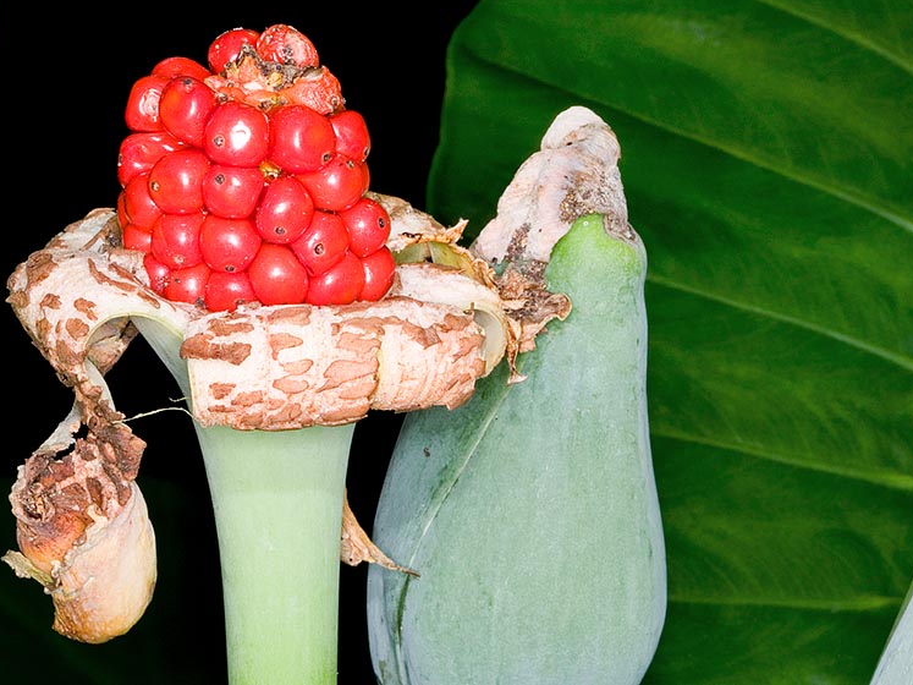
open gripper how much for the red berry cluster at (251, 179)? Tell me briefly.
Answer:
Looks like 46 mm.
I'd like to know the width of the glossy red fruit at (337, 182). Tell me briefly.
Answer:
Something like 10 mm.
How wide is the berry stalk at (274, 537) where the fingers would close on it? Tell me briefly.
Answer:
Looks like 21 mm.
